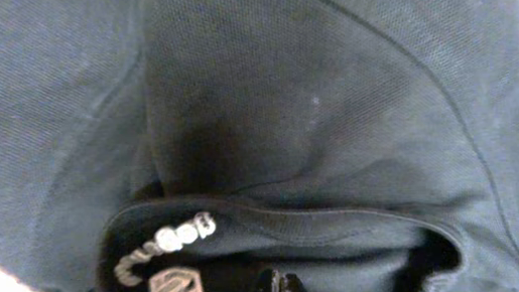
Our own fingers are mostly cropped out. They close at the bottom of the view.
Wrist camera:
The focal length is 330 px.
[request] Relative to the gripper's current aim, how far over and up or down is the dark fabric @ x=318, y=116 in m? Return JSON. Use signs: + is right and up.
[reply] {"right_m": 0.014, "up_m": 0.039}
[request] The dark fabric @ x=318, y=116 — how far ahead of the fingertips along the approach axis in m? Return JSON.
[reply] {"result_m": 0.041}
